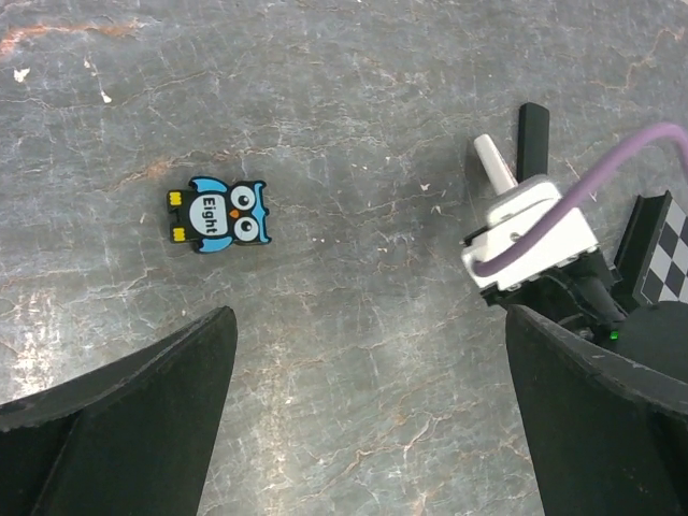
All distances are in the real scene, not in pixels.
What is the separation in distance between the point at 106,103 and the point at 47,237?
9.8 centimetres

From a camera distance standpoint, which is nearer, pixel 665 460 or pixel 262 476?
pixel 665 460

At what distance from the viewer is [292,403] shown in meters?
0.37

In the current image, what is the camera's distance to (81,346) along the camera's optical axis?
31.5cm

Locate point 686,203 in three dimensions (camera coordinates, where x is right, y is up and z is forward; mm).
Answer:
(497, 79, 636)

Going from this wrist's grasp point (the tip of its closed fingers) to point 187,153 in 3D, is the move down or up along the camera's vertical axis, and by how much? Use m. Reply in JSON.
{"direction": "up", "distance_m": 0.096}

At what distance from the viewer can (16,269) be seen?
30.3cm

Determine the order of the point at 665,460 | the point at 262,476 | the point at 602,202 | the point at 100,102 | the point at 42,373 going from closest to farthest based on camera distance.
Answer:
the point at 665,460 < the point at 42,373 < the point at 100,102 < the point at 262,476 < the point at 602,202

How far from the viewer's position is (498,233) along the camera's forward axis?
0.26 m

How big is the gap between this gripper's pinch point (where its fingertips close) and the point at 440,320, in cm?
30.4

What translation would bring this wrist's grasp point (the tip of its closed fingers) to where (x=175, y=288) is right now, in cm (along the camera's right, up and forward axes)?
(-12.8, -0.3, 19.2)

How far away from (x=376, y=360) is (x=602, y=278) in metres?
0.20

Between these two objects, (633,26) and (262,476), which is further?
(633,26)

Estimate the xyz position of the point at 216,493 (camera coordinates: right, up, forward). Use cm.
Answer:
(-9.3, -17.3, 34.5)

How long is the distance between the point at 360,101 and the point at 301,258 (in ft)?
0.50

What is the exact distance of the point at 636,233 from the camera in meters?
0.56

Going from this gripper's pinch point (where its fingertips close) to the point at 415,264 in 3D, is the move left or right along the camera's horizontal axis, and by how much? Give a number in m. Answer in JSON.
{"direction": "right", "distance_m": 0.058}

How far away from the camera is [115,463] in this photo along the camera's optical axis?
0.08 m

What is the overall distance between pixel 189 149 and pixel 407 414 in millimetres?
288

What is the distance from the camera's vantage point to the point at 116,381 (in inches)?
3.58

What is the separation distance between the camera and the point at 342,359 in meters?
0.39

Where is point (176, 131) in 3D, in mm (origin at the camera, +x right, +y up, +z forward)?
(-121, 92, 348)

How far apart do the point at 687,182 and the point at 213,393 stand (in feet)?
2.48

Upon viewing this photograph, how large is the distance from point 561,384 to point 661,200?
581mm

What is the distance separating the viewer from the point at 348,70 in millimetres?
411

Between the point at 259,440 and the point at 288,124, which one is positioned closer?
the point at 259,440

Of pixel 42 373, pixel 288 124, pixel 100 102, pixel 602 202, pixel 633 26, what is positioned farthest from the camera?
pixel 633 26
